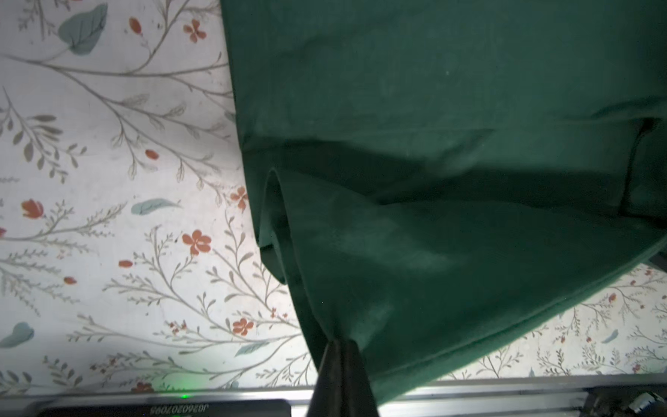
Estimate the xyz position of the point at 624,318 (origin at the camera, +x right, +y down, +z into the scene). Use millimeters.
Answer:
(377, 134, 313)

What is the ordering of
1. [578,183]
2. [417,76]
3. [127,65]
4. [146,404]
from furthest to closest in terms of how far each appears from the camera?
[578,183], [146,404], [417,76], [127,65]

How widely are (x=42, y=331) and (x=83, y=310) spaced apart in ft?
0.100

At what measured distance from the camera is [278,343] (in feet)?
0.740

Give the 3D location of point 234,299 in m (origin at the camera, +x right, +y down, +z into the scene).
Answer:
(-0.081, 0.070, 0.209)

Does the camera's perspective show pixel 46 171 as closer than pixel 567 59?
Yes

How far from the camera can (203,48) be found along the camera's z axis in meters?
0.167

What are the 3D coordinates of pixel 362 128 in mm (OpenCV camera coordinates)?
(22, -56, 191)

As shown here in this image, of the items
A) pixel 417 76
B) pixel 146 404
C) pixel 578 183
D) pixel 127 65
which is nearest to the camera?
pixel 127 65

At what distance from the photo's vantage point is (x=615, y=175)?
0.246 metres

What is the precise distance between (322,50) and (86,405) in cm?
31.7

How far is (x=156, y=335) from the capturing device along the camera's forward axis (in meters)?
0.203

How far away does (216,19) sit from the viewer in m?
0.165

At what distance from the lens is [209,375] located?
220 millimetres

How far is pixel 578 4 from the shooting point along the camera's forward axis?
201mm

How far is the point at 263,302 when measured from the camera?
0.703 feet

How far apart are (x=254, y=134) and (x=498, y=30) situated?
20.1 centimetres

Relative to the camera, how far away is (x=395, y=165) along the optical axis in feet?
0.655

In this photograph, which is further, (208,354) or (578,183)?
(578,183)

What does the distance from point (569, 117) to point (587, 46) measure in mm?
54

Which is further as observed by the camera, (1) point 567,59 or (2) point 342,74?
(1) point 567,59

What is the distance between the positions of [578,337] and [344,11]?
1.408ft

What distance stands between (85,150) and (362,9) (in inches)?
8.01
